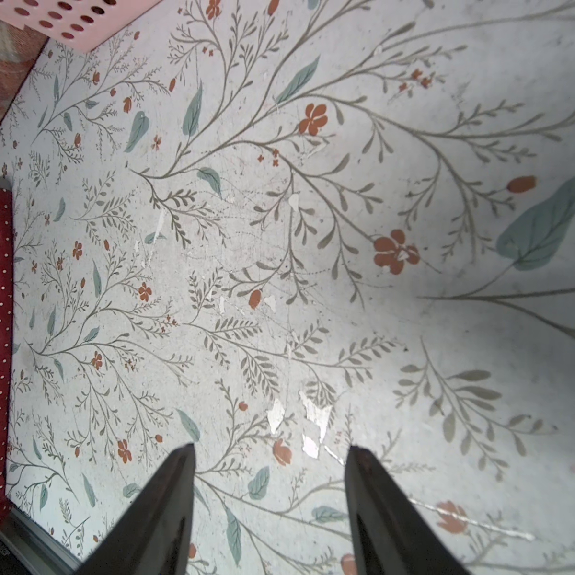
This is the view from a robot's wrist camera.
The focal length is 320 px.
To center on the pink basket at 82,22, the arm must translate left.
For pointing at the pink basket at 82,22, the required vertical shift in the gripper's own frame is up.
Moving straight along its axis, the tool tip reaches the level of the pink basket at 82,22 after 0.24 metres.
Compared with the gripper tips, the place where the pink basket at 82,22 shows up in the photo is higher.
